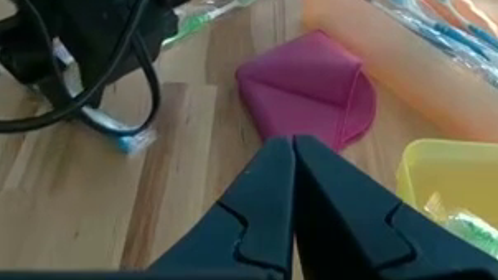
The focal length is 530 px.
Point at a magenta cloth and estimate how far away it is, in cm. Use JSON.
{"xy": [309, 96], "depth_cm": 41.2}
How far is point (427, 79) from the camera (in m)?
0.406
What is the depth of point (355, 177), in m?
0.082
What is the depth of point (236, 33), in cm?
48.5
